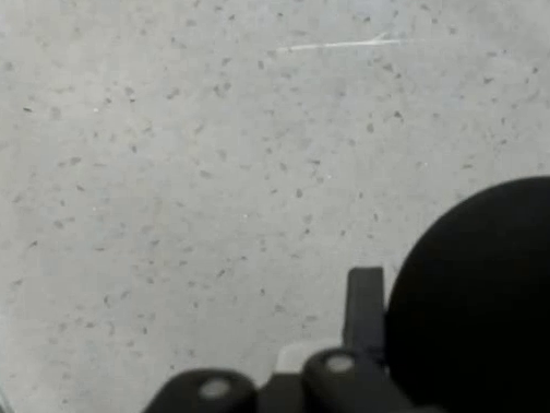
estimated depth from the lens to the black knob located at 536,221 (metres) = 0.143
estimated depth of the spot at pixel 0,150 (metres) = 0.285
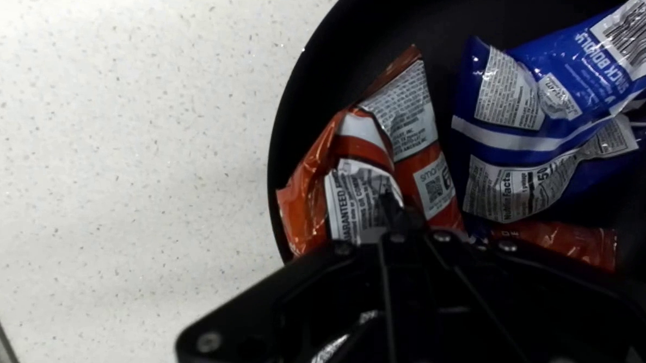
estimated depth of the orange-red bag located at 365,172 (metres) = 0.159
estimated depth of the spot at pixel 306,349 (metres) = 0.109
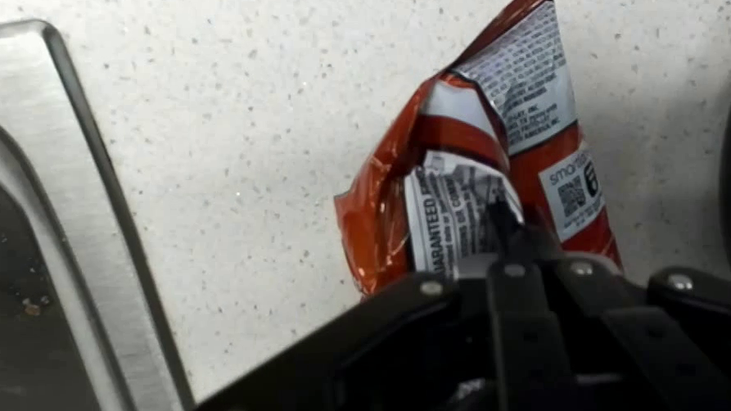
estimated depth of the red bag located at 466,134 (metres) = 0.160
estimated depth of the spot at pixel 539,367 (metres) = 0.088
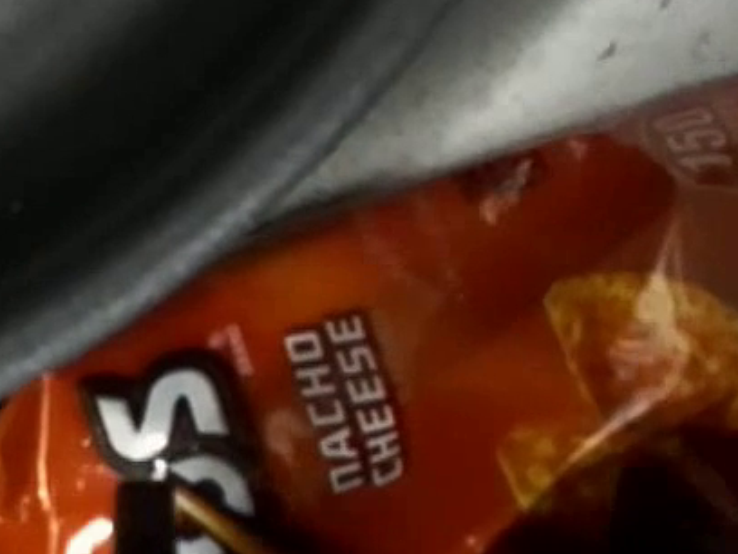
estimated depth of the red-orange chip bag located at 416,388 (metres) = 0.169
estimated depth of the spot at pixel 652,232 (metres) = 0.171
